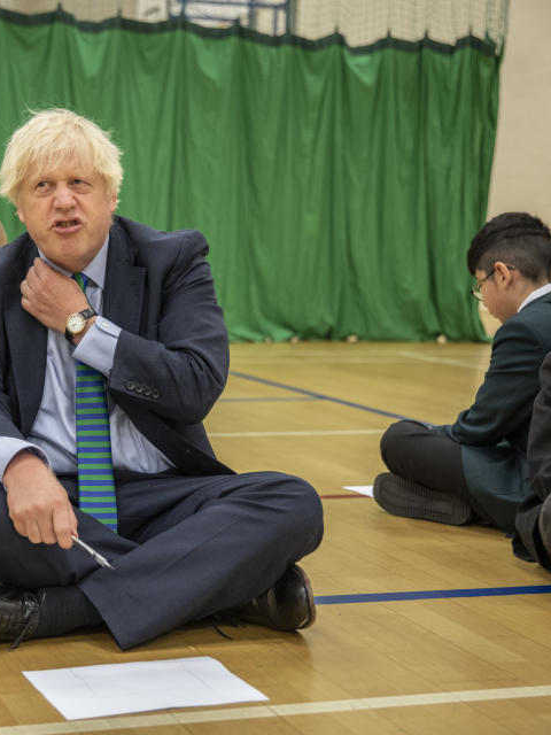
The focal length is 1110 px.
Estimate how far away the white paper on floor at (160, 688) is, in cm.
171.0
